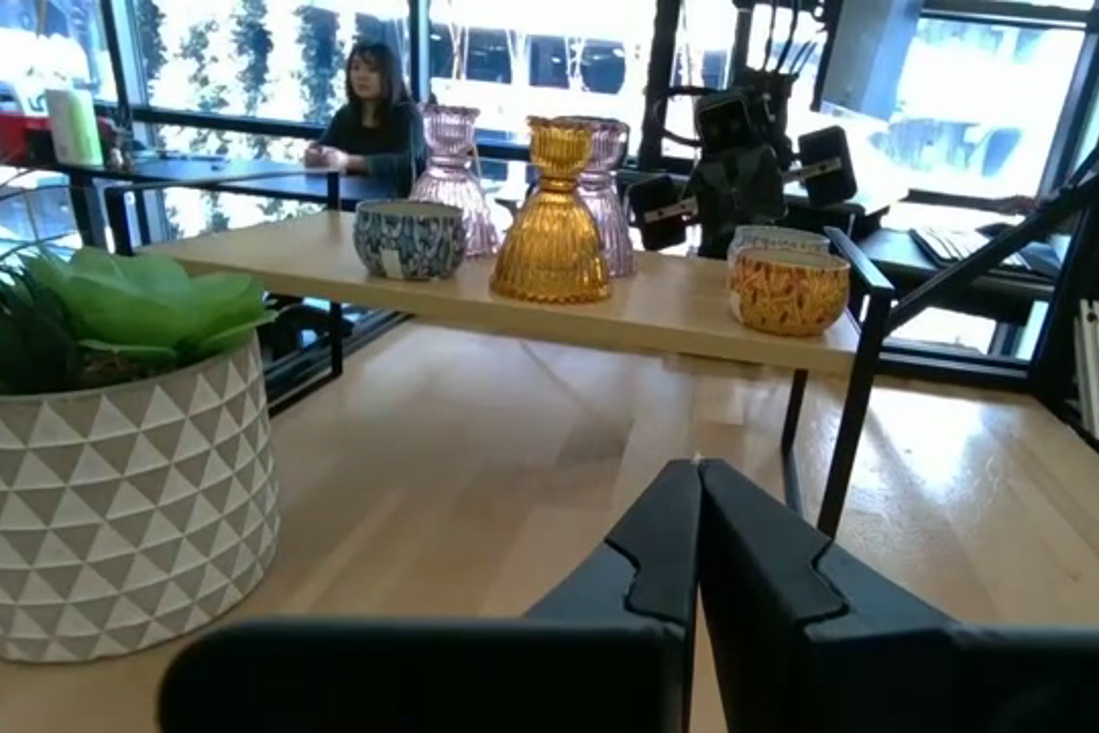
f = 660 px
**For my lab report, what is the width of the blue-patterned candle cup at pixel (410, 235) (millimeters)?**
My estimate is 42 millimeters.

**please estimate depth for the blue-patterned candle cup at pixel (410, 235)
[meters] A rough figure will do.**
Close to 0.35 meters.

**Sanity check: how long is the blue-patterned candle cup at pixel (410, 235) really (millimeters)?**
About 59 millimeters.

